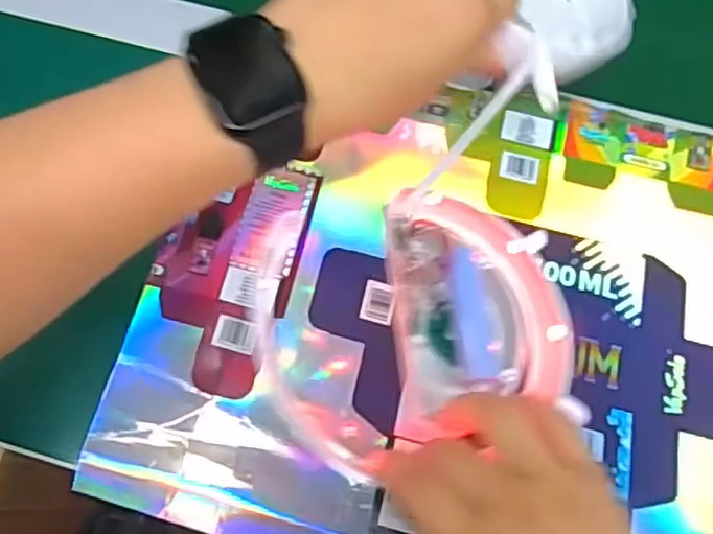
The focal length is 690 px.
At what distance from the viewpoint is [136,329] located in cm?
37.3

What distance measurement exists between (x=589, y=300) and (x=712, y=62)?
1.288 feet

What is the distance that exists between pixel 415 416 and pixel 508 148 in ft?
0.571

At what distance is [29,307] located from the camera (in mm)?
258

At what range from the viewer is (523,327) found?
367 mm

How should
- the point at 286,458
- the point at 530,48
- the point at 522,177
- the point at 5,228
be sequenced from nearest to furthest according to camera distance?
the point at 5,228
the point at 530,48
the point at 286,458
the point at 522,177

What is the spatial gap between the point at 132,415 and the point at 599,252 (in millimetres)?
277

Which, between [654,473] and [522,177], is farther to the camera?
[522,177]

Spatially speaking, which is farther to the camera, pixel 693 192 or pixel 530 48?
pixel 693 192

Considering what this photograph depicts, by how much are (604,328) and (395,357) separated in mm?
119

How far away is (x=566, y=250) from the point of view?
41.1 cm

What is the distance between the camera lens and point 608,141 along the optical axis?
16.87 inches

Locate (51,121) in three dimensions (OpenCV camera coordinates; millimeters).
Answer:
(-114, -54, 244)

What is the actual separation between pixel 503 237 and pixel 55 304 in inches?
9.16

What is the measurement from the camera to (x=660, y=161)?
0.428 m

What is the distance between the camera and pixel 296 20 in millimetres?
255

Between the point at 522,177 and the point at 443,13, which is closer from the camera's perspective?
the point at 443,13

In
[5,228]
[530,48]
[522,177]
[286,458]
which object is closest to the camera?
[5,228]

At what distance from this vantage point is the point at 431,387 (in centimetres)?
35.2

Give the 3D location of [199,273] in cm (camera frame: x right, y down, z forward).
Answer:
(-8.9, 0.3, 38.4)

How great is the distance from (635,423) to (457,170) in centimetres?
16.5

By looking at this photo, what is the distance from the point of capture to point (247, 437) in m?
0.363

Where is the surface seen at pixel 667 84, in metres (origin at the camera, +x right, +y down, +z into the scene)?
(0.300, -0.180, 0.675)
